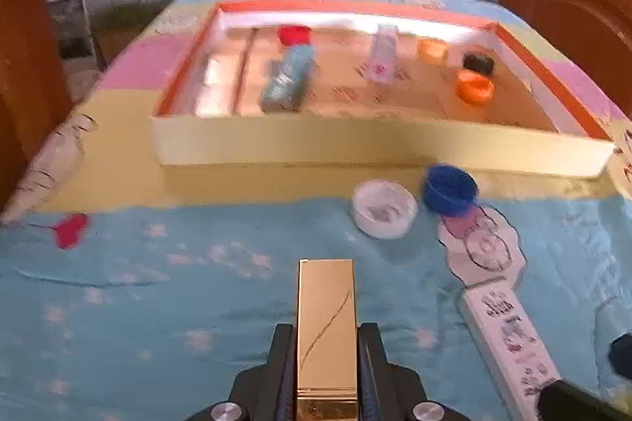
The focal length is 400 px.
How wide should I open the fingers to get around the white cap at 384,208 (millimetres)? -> 33 millimetres
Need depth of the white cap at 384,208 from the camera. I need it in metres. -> 0.196 metres
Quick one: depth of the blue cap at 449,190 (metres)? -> 0.210 metres
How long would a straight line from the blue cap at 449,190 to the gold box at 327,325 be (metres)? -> 0.126 metres
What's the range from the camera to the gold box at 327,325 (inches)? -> 4.5 inches
